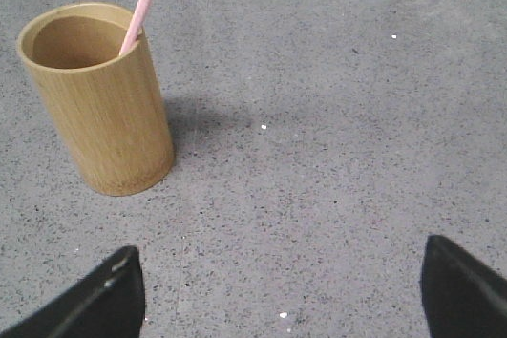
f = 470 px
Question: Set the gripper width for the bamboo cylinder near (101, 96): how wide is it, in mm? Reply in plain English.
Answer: The width across the bamboo cylinder near (101, 96) works out to 75 mm.

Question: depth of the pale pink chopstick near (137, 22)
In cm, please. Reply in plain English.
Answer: Relative to the camera, the pale pink chopstick near (137, 22) sits at a depth of 29.8 cm.

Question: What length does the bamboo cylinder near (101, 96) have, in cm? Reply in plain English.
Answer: End to end, the bamboo cylinder near (101, 96) spans about 14.8 cm.

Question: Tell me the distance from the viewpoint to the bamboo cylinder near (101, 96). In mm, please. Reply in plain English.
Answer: Along the camera's viewing axis, the bamboo cylinder near (101, 96) is 303 mm out.

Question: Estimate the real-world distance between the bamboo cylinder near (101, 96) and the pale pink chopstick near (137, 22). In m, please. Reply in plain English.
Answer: The Euclidean distance from the bamboo cylinder near (101, 96) to the pale pink chopstick near (137, 22) measures 0.053 m.

